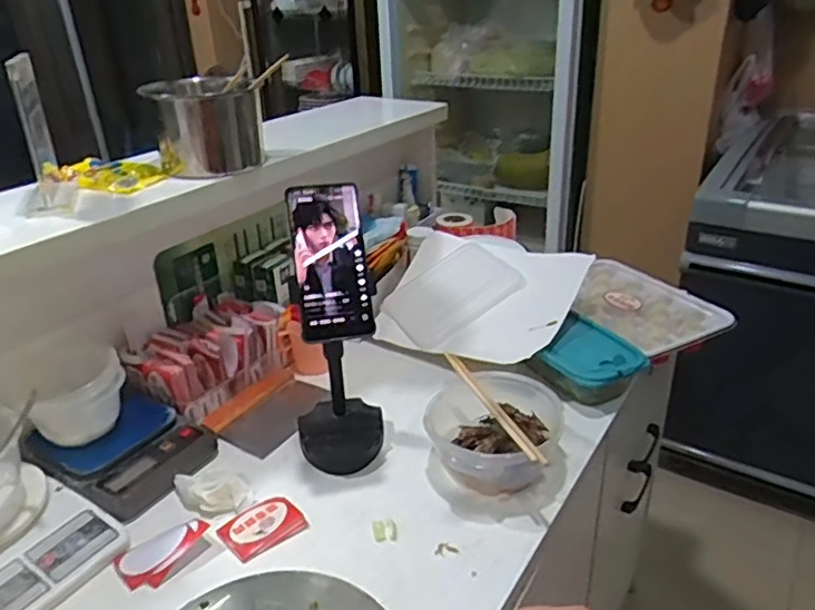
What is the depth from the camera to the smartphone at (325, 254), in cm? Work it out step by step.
Edges: (317, 184), (341, 341)
Real size parallel to the image plane: about 16.1 cm
Size in pixels = sqrt((341 - 317)^2 + (341 - 184)^2) = 159 px
Focal length: about 640 px
Distance = focal length * real size / size in pixels = 640 * 16.1 / 159 = 64.8 cm
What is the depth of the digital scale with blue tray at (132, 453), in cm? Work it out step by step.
Edges: (23, 443), (217, 453)
Real size parallel to the image plane: about 22.7 cm
Size in pixels = sqrt((217 - 23)^2 + (453 - 443)^2) = 194 px
Distance = focal length * real size / size in pixels = 640 * 22.7 / 194 = 74.9 cm
